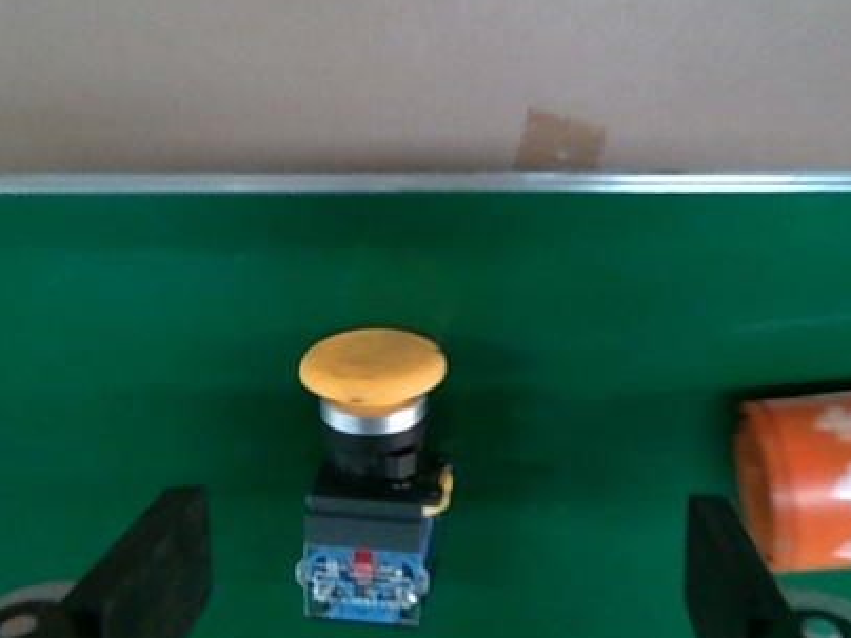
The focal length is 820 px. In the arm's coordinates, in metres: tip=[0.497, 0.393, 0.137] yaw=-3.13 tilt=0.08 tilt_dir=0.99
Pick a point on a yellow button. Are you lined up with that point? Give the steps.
Yellow button: pixel (373, 371)
Spot straight below the gripper: (479, 381)
Offset right in the picture ≈ -0.026 m
Offset up in the picture ≈ 0.010 m
Picture right, in the arm's axes = (cos(yaw), sin(yaw)) = (cos(-3.13), sin(-3.13)) = (-1.000, -0.012)
Picture up, in the arm's axes = (-sin(yaw), cos(yaw)) = (0.012, -1.000)
Move = offset right × picture right + offset up × picture up = -0.026 × (-1.000, -0.012) + 0.010 × (0.012, -1.000) = (0.026, -0.010) m
New position = tip + move = (0.497, 0.393) + (0.026, -0.010) = (0.523, 0.383) m
Distance to move = √(0.026² + (-0.010)²) = 0.028 m
Lined up (within 0.02 m)? 0.028 ≥ 0.02, so no
